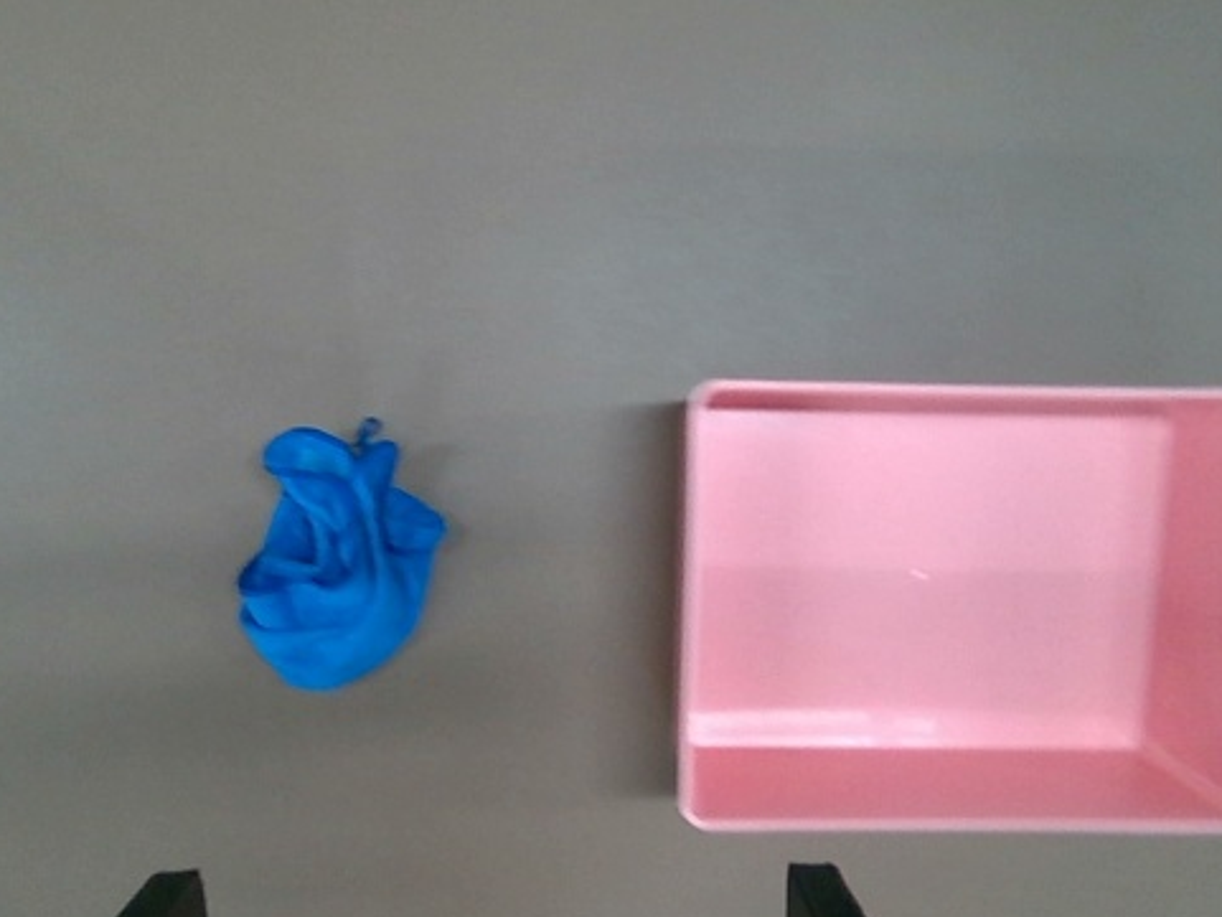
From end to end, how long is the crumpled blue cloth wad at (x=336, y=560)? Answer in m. 0.167 m
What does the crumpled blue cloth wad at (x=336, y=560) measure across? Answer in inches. 4.1 in
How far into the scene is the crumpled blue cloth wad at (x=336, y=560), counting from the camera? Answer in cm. 58.3 cm
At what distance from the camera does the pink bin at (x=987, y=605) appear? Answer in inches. 24.3 in
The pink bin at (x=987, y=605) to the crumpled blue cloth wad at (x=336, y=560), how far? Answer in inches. 15.9 in
